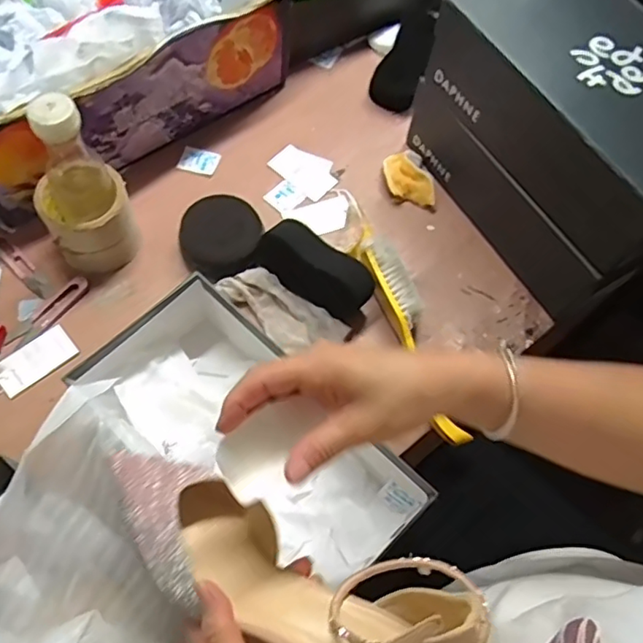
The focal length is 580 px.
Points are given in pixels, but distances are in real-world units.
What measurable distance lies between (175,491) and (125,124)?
434mm

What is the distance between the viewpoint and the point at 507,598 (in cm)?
37.8

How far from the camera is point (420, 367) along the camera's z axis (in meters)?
0.35

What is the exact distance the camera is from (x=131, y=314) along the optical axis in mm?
613

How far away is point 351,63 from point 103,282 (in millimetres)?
432

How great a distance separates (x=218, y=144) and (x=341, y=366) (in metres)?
0.47

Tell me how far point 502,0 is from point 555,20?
2.20 inches

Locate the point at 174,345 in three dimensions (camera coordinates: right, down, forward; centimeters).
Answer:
(-14.8, 2.5, 57.1)

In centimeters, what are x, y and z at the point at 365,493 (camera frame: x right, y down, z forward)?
(4.1, 16.1, 53.0)

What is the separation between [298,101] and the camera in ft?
2.47

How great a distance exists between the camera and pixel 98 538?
449 millimetres

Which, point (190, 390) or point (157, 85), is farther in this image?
point (157, 85)

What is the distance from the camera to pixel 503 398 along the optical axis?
355 millimetres

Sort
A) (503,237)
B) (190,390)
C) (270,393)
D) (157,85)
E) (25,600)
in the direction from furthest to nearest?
1. (503,237)
2. (157,85)
3. (190,390)
4. (25,600)
5. (270,393)

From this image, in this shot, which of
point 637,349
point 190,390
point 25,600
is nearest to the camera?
point 25,600

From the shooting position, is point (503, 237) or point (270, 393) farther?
point (503, 237)

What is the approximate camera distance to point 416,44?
27.86 inches

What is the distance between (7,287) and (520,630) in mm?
575

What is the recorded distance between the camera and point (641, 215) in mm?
503

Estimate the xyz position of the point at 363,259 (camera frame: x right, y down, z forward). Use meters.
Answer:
(0.043, -0.065, 0.620)

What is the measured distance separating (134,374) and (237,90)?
0.38 m

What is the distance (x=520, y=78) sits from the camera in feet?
1.78

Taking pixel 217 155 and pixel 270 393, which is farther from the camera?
pixel 217 155
